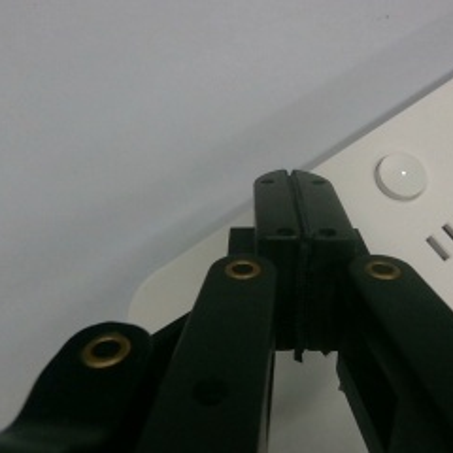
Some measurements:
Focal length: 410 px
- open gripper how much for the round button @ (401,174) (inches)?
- 0.6in.
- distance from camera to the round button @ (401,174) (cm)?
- 11.8cm.
